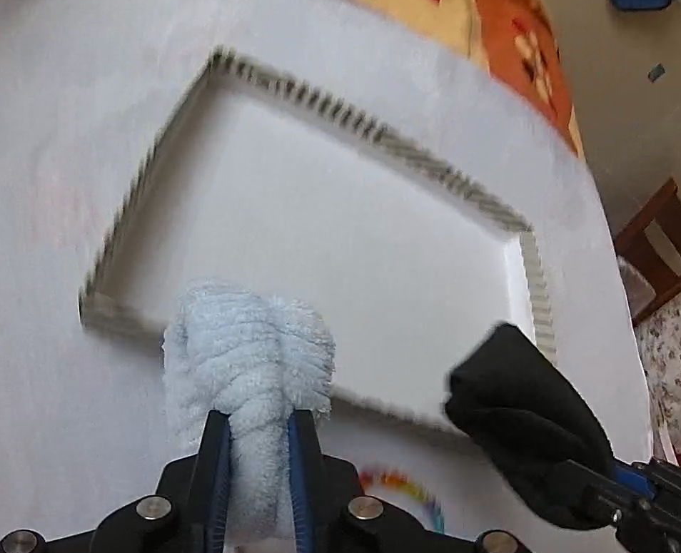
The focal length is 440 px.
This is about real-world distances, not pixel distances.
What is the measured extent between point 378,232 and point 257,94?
0.452 feet

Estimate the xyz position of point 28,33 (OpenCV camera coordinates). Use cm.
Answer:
(-23.0, -20.1, 24.0)

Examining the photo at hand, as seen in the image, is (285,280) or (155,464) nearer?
(155,464)

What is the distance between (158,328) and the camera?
18.0cm

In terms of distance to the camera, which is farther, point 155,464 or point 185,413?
point 155,464

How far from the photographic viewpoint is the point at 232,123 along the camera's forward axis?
0.304 m

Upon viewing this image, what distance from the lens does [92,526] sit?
0.147 meters

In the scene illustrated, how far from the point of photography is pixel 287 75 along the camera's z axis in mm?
303

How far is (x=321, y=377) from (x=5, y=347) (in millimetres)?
153

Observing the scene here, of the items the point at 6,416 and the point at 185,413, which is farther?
the point at 6,416

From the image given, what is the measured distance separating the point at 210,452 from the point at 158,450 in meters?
0.110

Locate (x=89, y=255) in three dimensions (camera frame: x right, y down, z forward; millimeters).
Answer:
(-131, -13, 204)

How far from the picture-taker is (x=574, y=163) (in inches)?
22.34

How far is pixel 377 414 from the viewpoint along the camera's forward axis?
0.761ft

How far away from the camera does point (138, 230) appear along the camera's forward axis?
8.62 inches

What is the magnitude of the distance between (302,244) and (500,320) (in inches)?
7.70

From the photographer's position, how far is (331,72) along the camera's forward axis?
363 mm
